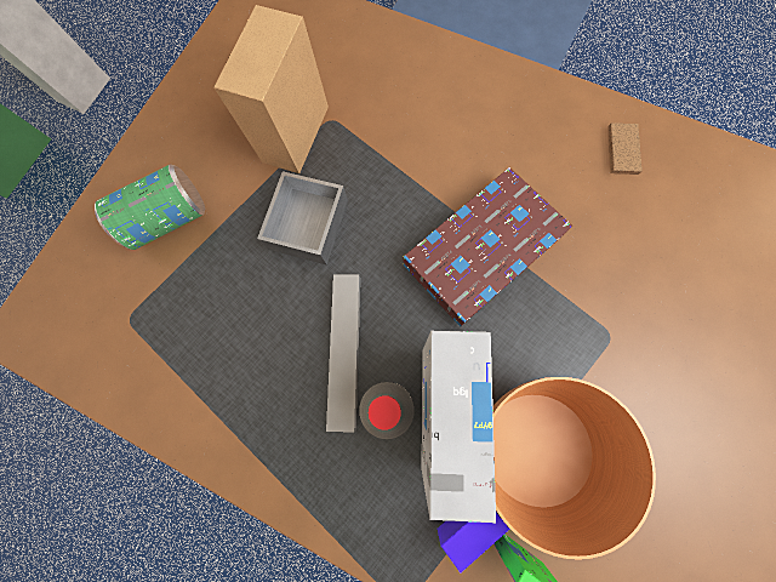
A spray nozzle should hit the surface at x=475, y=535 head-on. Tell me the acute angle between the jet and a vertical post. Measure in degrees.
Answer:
approx. 0 degrees
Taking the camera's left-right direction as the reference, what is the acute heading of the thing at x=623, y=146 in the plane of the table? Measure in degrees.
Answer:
approx. 86 degrees
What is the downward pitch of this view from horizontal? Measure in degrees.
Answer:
approx. 76 degrees
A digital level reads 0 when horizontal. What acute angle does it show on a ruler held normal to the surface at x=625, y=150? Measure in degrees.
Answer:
approx. 90 degrees
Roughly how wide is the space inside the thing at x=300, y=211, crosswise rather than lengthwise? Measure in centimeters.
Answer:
approx. 8 cm
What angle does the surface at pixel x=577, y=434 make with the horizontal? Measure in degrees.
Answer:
approx. 0 degrees
